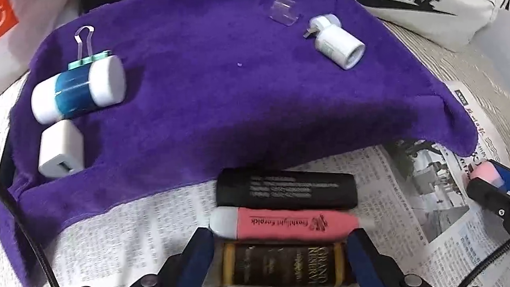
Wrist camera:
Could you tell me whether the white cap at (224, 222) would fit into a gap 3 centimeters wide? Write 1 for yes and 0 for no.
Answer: 1
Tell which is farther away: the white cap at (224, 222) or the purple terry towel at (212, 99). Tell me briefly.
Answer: The purple terry towel is the farther one.
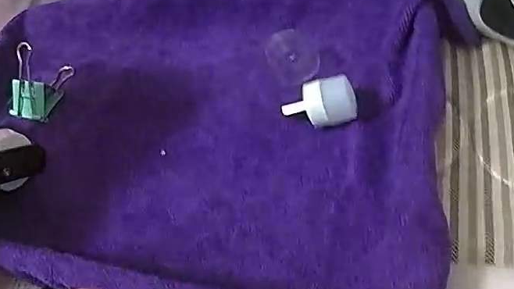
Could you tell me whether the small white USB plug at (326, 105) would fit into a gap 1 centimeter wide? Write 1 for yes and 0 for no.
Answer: 0
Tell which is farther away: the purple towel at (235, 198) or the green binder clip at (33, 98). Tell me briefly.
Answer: The green binder clip is the farther one.
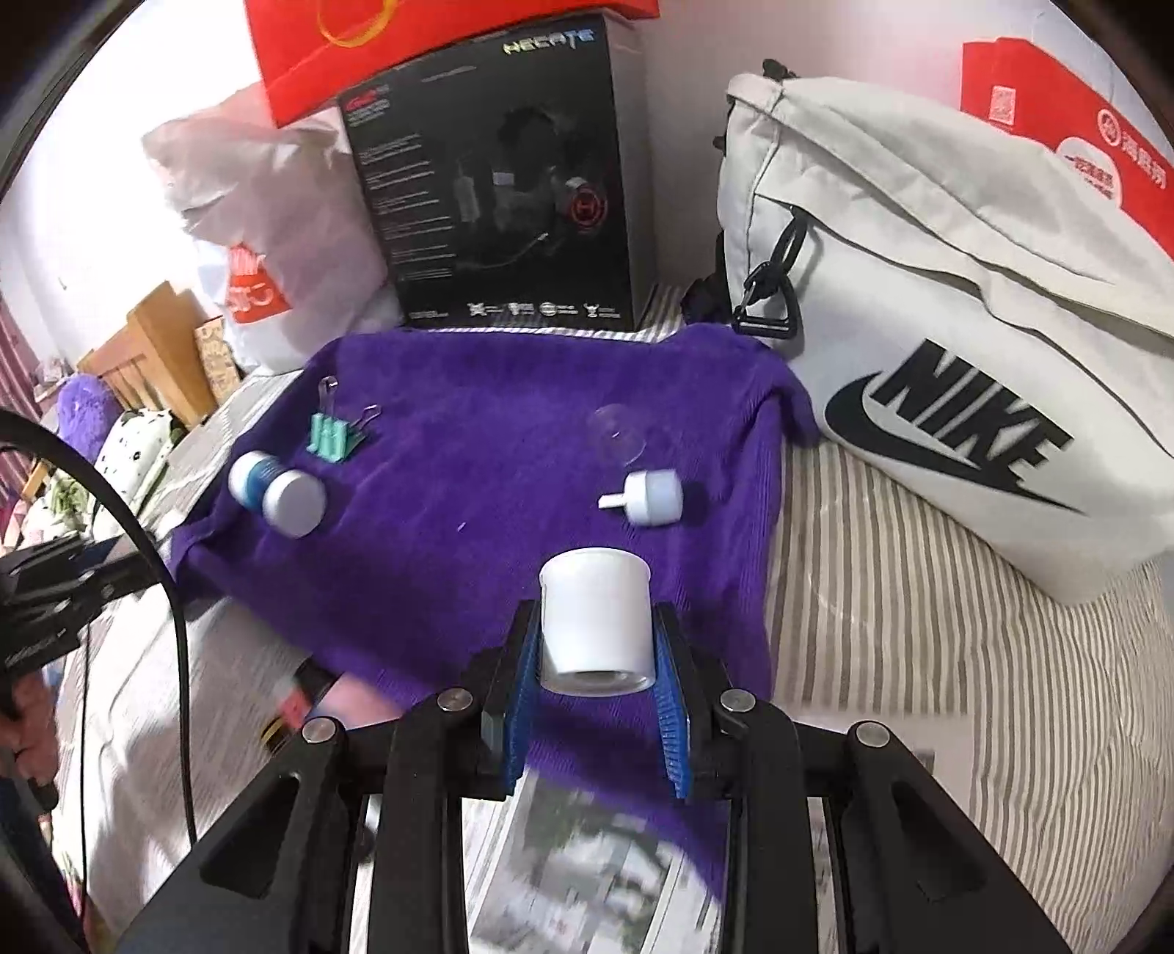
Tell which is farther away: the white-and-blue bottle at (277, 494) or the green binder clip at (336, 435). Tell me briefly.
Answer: The green binder clip is the farther one.
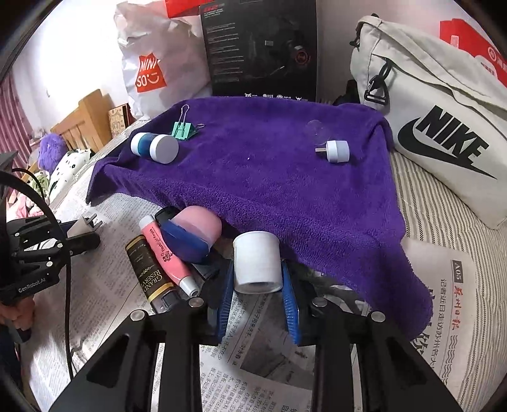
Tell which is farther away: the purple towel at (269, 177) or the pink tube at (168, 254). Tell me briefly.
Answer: The purple towel is the farther one.
